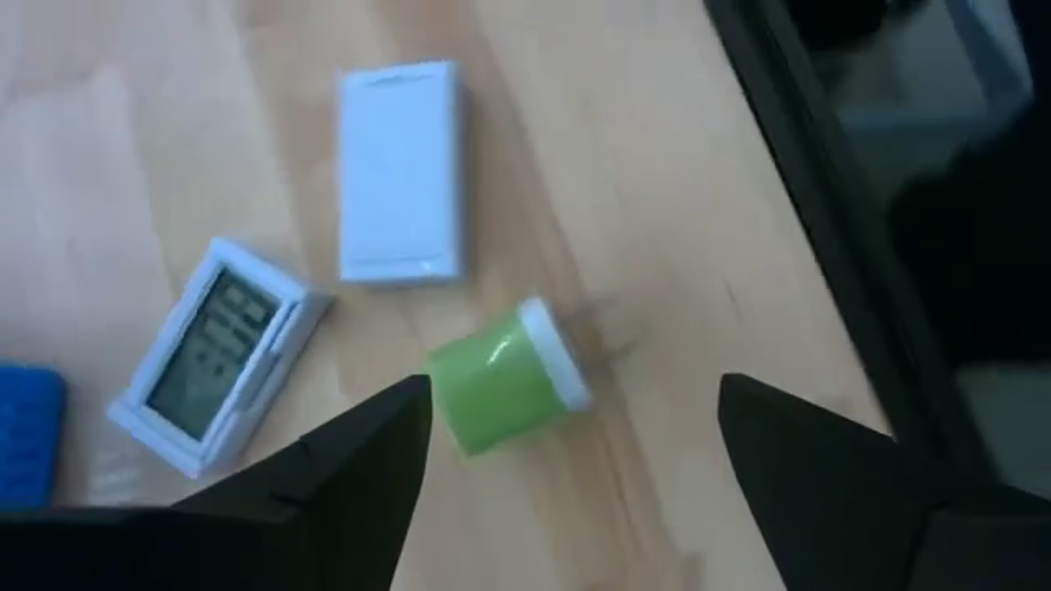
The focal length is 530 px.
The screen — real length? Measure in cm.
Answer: Around 4.5 centimetres, longest side.
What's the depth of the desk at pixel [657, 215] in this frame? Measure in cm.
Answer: Somewhere near 15.0 centimetres.
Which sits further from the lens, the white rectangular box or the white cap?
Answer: Looks like the white rectangular box.
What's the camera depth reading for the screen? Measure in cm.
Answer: I'd say 14.9 centimetres.
